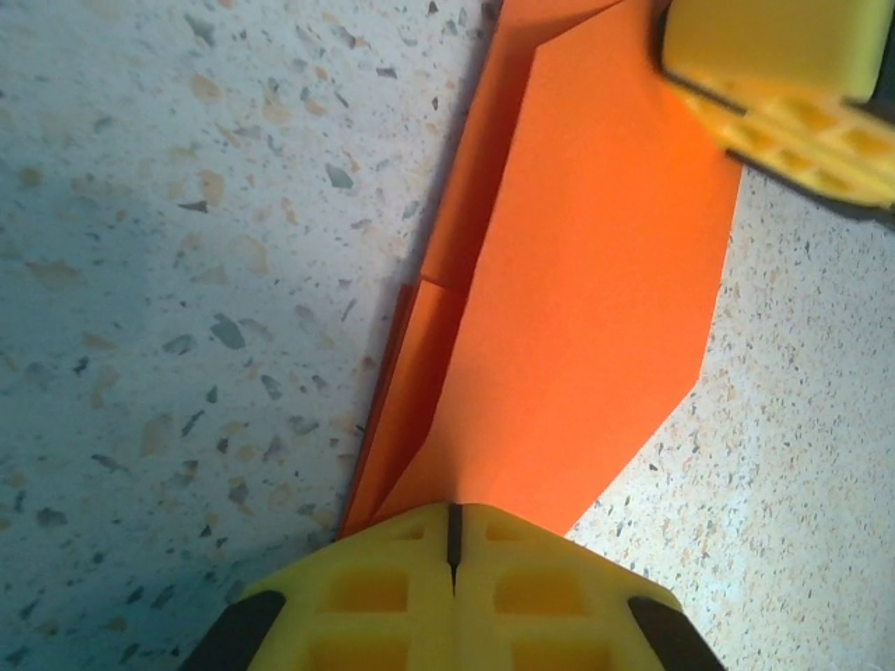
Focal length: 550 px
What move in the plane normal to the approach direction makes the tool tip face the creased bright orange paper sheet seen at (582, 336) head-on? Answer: right by 2.5 cm, then up by 2.3 cm
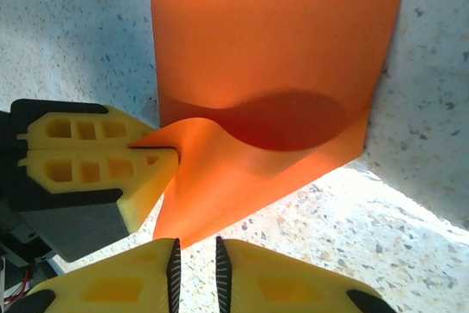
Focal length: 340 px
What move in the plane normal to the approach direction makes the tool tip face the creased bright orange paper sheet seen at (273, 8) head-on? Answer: right by 2.5 cm, then up by 5.9 cm
